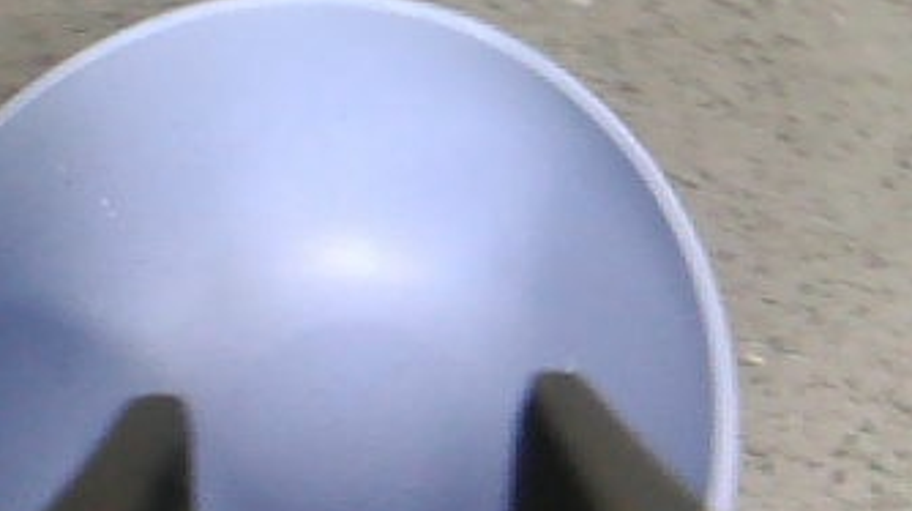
tool tip to the light blue bowl at (320, 214) (mm) ... 169
